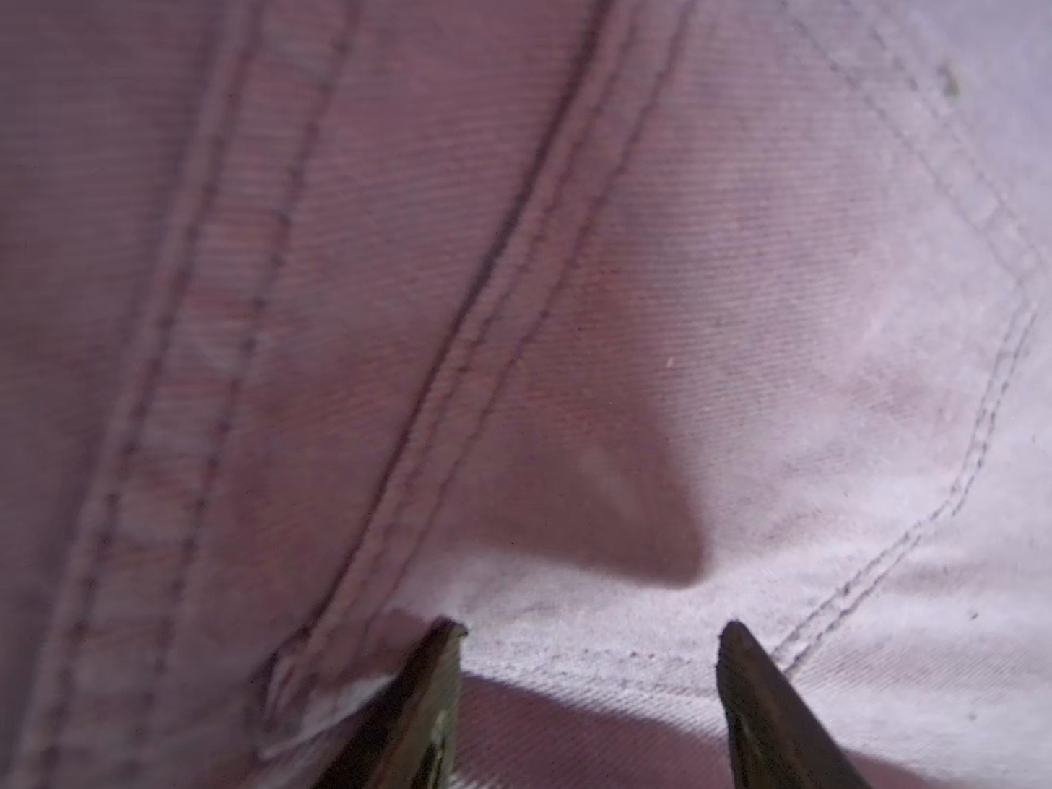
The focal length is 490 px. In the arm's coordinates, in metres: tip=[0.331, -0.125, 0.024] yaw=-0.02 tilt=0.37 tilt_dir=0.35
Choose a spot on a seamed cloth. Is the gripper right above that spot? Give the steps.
Seamed cloth: at (726, 319)
Spot straight below the gripper: (578, 621)
Gap right in the image ≈ 0.032 m
Gap up in the image ≈ 0.057 m
Image right, in the arm's axes = (cos(yaw), sin(yaw)) = (cos(-0.02), sin(-0.02)) = (1.000, -0.020)
Image up, in the arm's axes = (-sin(yaw), cos(yaw)) = (0.020, 1.000)
Move = gap right × image right + gap up × image up = 0.032 × (1.000, -0.020) + 0.057 × (0.020, 1.000) = (0.033, 0.056) m
Goal = tip + move = (0.331, -0.125) + (0.033, 0.056) = (0.364, -0.069) m
Distance to move = √(0.033² + 0.056²) = 0.065 m
Lined up (within 0.02 m)? 0.065 ≥ 0.02, so no
